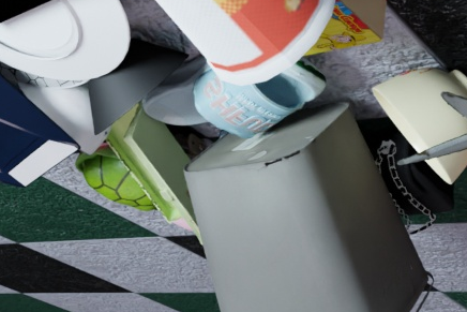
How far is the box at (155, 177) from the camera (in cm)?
114.9
